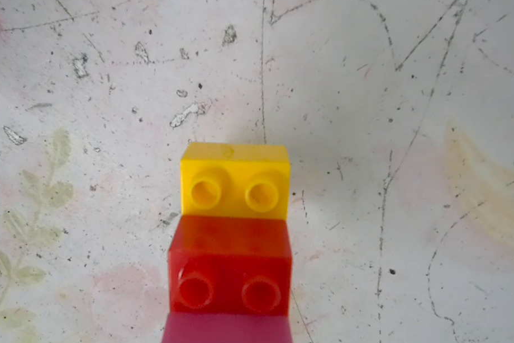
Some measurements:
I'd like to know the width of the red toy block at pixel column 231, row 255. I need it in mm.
~31 millimetres
